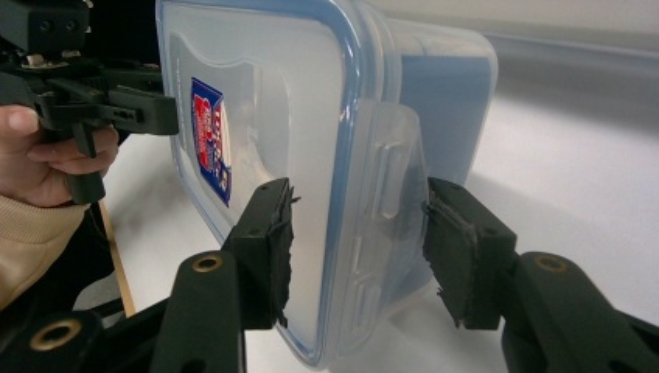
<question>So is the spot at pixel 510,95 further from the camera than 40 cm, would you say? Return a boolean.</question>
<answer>false</answer>
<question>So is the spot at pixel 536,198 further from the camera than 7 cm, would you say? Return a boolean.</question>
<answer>true</answer>
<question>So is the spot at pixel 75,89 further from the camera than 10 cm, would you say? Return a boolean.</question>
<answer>true</answer>
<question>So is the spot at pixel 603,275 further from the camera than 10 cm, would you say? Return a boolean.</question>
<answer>true</answer>
